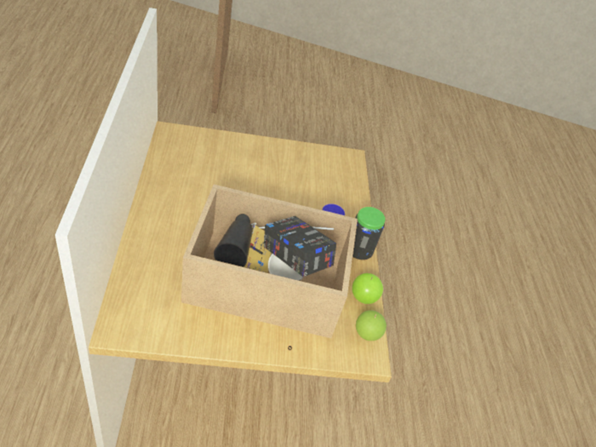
distance from camera to the jar at (368, 232)? Answer in a sentence.
The depth is 1.52 meters.
Figure out whether point (225, 422) or the box at (300, 245) is nearer the camera. Tell me briefly.
The box at (300, 245), I think.
Quick check: how far is the cup at (237, 237) from the box at (300, 245)? Tell me briefly.
0.15 meters
